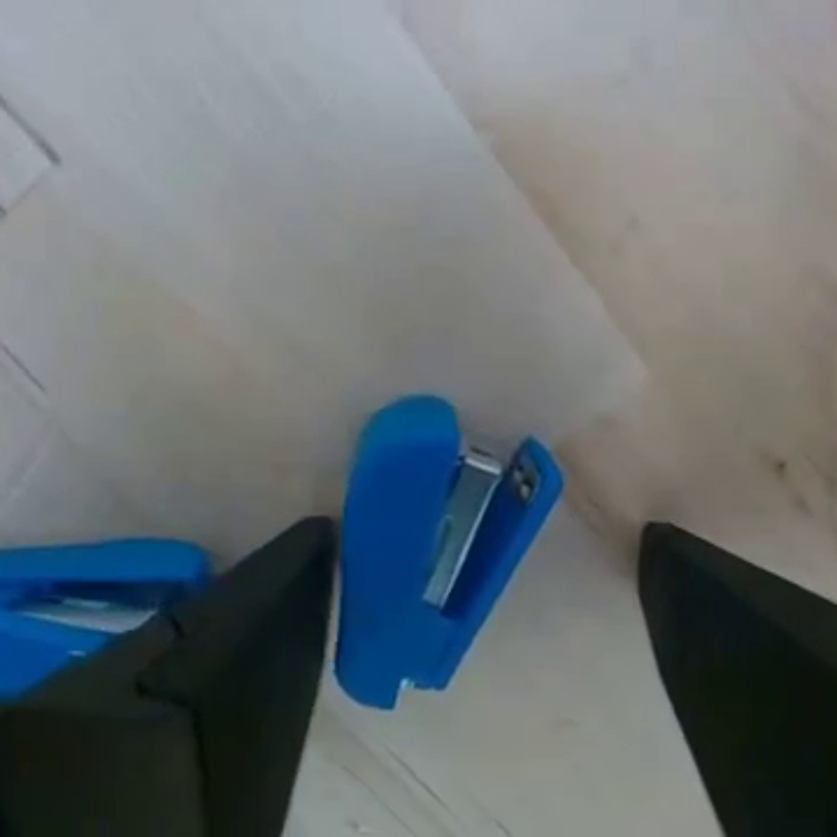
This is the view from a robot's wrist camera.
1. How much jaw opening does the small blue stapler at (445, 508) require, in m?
0.022 m
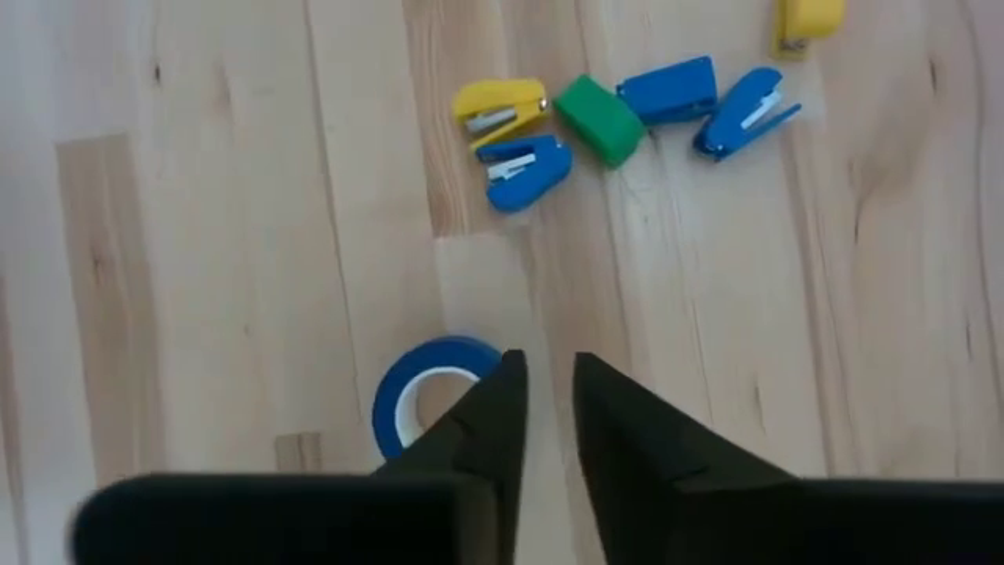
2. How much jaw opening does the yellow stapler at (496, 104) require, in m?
0.023 m
